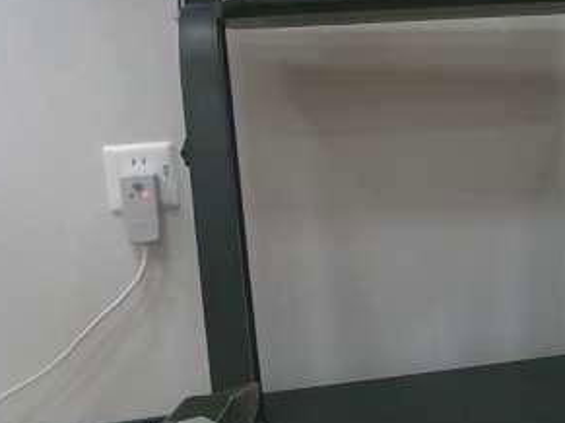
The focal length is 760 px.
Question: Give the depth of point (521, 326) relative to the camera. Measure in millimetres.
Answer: I'd say 1083 millimetres.

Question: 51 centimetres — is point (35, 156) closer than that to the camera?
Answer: no

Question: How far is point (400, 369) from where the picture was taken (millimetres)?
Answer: Looks like 1081 millimetres.

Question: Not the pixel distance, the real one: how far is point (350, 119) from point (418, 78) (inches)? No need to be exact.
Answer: Somewhere around 4 inches.

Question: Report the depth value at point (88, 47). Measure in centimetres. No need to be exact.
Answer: I'd say 97 centimetres.

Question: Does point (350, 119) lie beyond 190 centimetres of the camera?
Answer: no

